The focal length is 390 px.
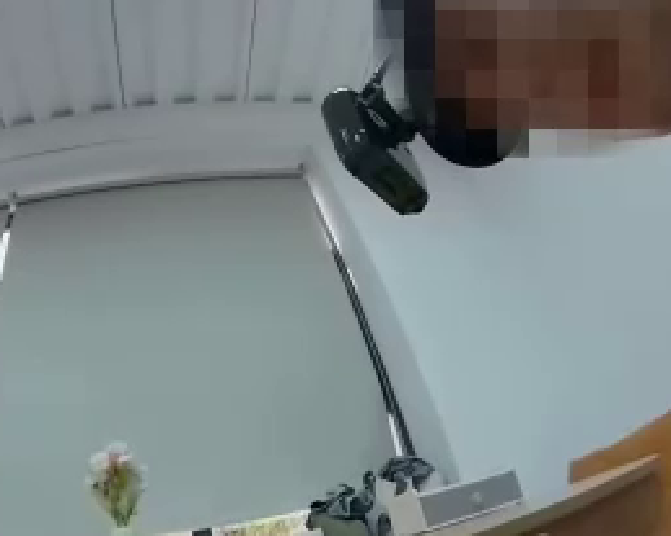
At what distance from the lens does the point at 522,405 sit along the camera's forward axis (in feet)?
4.973

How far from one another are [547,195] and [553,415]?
119.7 cm

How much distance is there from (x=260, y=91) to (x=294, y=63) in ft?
0.830

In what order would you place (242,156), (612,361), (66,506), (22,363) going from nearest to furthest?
1. (66,506)
2. (22,363)
3. (612,361)
4. (242,156)

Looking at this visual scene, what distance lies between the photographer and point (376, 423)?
1.523 meters

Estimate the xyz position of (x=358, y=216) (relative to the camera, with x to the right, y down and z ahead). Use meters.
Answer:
(0.114, -0.254, 2.025)

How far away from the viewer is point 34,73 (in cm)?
174.3

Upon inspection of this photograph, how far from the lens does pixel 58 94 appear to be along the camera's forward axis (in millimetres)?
1883

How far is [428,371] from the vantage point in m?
1.483

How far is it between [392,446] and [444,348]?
0.451 metres

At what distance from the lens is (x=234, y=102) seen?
2384 millimetres

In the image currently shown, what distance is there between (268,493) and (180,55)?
222.7cm

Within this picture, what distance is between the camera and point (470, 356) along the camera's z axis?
5.266ft

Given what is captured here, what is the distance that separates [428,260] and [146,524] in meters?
1.669

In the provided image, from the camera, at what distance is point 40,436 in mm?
1070

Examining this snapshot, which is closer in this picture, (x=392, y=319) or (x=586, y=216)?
(x=392, y=319)

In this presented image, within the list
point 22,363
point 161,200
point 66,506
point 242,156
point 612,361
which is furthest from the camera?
point 242,156

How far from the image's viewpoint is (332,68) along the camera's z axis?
245.2 centimetres

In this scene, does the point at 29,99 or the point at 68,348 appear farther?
the point at 29,99

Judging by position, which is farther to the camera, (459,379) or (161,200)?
(161,200)

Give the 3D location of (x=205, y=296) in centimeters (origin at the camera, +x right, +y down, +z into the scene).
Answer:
(-57.3, 10.9, 170.9)

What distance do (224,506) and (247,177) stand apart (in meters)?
1.860

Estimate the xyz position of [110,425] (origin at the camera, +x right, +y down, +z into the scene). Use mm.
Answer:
(-821, 538, 1185)
